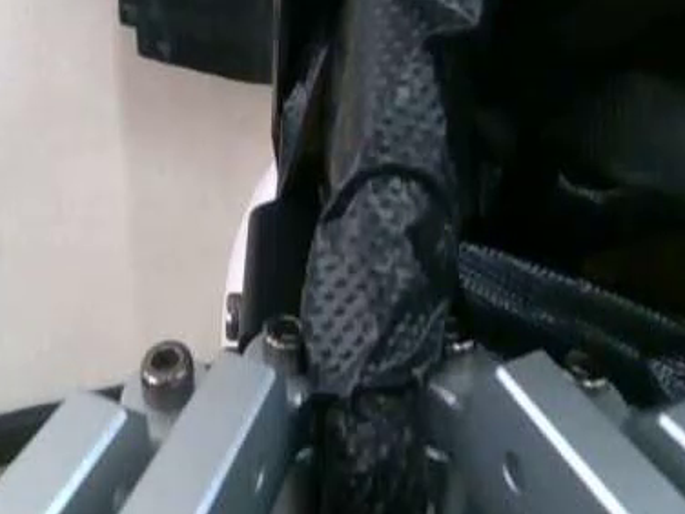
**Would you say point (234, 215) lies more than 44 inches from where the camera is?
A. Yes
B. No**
B.

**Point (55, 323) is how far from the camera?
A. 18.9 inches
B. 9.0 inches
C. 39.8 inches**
A.

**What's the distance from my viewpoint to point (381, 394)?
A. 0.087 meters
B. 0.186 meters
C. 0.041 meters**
A.

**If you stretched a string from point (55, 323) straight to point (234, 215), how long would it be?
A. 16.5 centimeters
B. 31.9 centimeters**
A.

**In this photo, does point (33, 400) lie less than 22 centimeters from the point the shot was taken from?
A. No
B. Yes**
A.

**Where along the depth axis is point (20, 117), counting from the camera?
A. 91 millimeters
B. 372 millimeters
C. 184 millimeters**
B.

